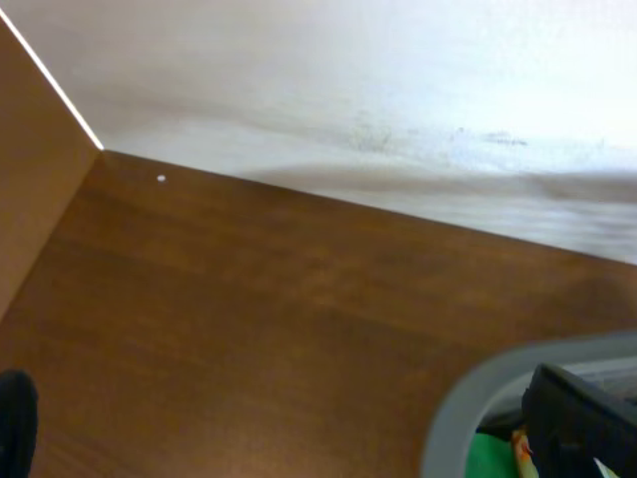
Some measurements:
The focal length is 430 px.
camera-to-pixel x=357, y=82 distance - 39.5 cm
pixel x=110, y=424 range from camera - 46.6 cm
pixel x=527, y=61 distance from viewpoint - 33.2 cm
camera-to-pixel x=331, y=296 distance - 52.3 cm
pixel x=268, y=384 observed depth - 48.0 cm
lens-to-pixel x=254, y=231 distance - 56.5 cm
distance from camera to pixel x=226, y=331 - 50.8 cm
